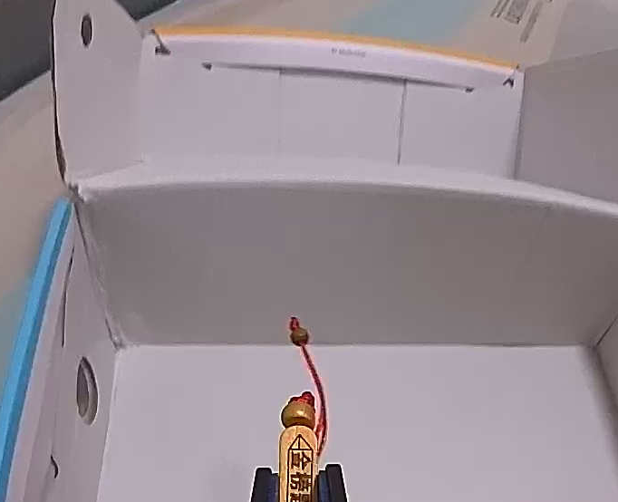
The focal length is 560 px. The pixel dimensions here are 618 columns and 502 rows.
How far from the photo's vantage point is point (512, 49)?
0.811 m

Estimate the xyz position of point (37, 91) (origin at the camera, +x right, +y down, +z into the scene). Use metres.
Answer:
(-0.294, -0.189, 0.550)

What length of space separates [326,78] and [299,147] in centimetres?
6.5

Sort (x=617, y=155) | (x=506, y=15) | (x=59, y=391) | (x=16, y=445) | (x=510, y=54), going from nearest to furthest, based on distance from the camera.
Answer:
(x=16, y=445) < (x=59, y=391) < (x=617, y=155) < (x=510, y=54) < (x=506, y=15)

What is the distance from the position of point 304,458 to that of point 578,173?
0.368m

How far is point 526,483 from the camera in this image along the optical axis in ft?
0.920

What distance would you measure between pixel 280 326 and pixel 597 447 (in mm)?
214

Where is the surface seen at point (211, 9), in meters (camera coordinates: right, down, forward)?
(-0.126, -0.329, 0.692)

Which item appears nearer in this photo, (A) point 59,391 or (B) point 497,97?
(A) point 59,391

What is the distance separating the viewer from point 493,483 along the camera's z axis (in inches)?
11.00

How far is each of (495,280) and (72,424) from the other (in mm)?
237

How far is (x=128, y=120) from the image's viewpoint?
1.291ft

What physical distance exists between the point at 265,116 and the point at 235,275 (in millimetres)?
220

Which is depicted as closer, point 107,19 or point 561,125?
point 107,19

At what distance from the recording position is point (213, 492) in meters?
0.263

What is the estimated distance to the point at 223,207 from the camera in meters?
0.261

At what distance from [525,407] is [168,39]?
0.396 metres

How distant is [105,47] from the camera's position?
318 mm

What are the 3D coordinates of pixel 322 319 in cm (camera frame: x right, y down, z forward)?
(0.8, 3.9, 32.0)

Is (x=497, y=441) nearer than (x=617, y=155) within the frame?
Yes

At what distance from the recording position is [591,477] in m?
0.285

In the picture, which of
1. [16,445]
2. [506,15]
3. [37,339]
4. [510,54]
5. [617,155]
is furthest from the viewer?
[506,15]

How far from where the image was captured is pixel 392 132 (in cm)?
48.6
